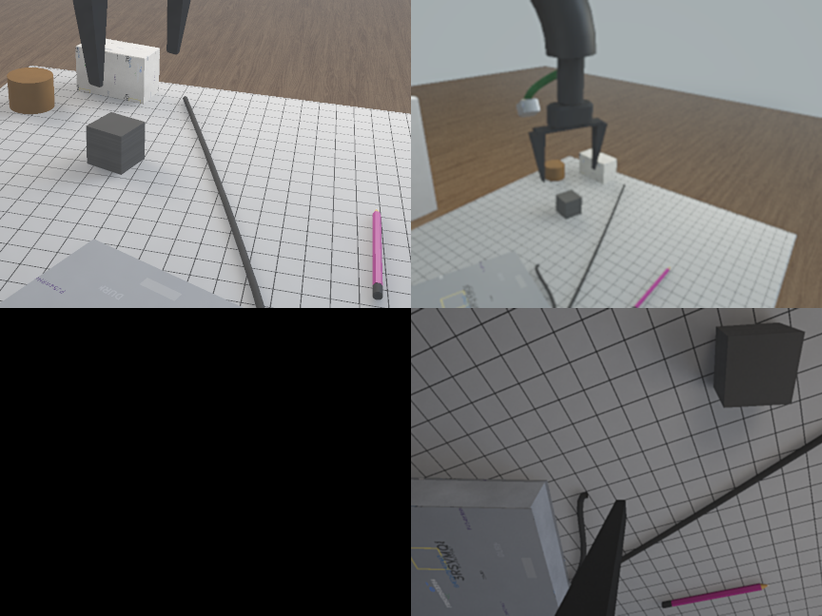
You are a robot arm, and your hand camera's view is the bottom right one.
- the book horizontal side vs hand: left
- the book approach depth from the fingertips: 6.6 centimeters
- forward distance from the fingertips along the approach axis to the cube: 6.7 centimeters
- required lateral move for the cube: right
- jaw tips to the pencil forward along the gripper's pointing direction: 9.3 centimeters
